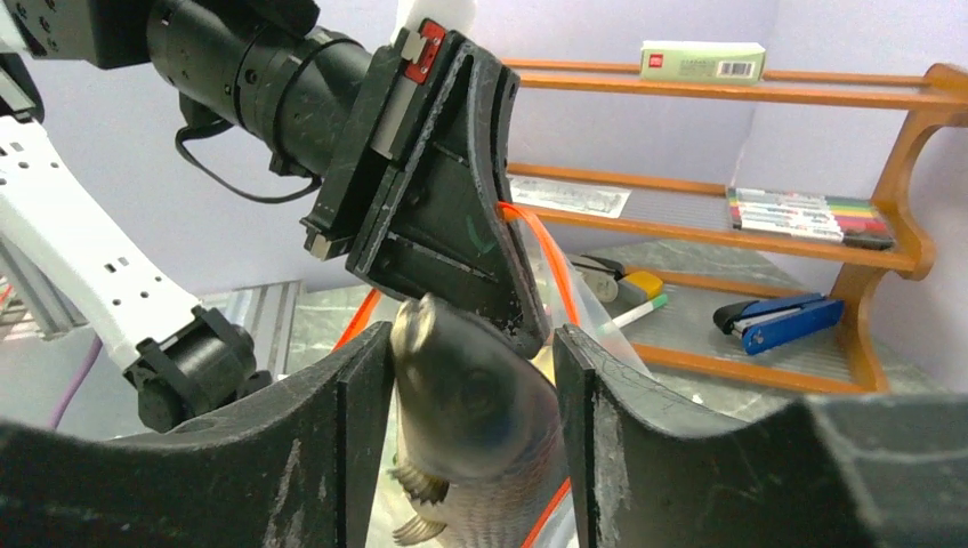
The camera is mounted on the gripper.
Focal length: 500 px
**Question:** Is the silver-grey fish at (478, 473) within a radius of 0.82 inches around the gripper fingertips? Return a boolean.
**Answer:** False

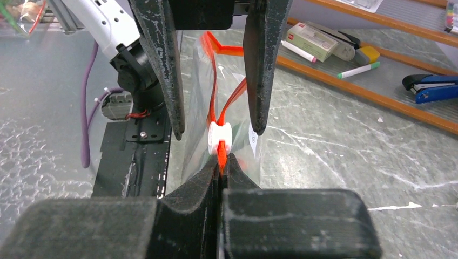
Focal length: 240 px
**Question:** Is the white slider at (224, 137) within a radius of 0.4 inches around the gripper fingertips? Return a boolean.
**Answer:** False

